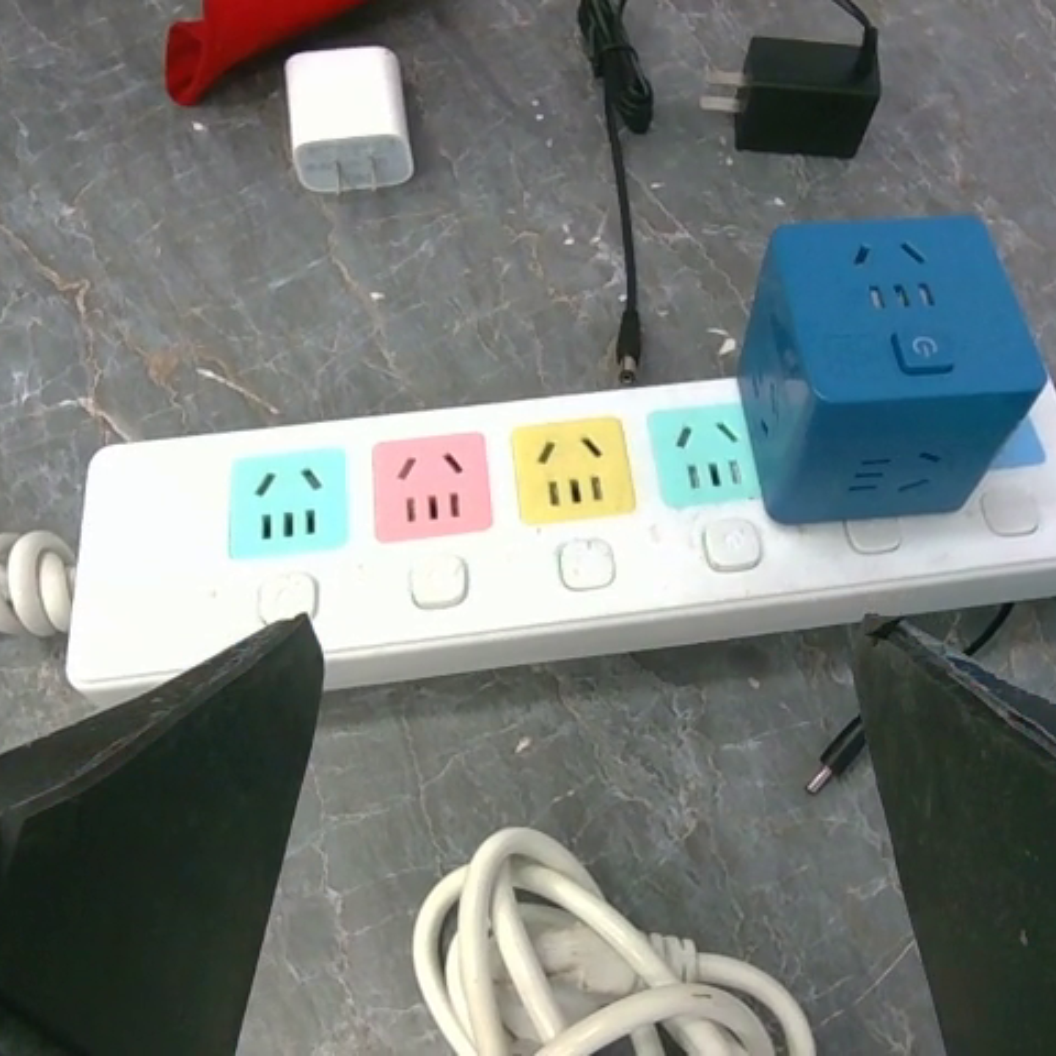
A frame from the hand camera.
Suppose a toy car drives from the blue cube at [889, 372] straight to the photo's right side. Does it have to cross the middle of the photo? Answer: no
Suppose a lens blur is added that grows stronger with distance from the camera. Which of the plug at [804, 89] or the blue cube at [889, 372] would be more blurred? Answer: the plug
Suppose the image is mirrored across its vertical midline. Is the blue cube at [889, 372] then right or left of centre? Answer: left
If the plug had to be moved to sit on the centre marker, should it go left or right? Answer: left
